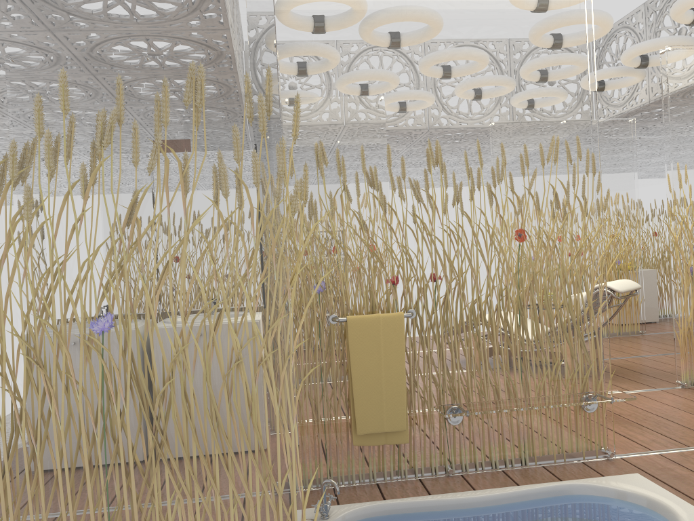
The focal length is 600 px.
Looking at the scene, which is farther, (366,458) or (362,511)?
(366,458)

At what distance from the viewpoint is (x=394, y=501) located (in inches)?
110

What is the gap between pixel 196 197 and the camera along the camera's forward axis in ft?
5.52

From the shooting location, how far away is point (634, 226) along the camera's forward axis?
7206 mm

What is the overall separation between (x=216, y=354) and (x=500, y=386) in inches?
73.3

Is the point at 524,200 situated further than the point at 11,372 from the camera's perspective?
Yes

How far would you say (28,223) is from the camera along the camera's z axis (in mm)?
1629

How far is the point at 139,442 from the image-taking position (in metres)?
1.67

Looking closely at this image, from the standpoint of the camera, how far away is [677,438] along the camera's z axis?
346 centimetres

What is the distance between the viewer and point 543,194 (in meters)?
3.12

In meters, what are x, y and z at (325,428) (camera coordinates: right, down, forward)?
(-0.11, 0.83, 2.99)

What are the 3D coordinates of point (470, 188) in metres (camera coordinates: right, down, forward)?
(0.63, -0.37, 3.08)

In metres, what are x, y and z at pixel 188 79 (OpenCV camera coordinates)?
(-0.44, -0.50, 1.68)

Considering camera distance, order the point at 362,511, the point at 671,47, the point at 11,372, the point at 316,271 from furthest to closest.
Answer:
1. the point at 671,47
2. the point at 316,271
3. the point at 362,511
4. the point at 11,372

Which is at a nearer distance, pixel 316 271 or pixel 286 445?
pixel 286 445

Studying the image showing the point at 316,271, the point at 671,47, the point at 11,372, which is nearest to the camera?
the point at 11,372

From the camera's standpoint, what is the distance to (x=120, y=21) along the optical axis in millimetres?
1657

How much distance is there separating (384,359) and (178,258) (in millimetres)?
1501

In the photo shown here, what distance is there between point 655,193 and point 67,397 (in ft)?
28.8

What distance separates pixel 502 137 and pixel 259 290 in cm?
188

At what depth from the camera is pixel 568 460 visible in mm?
3146

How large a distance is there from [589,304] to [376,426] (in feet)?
4.22

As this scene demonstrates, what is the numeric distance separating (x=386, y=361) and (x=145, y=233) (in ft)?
5.20
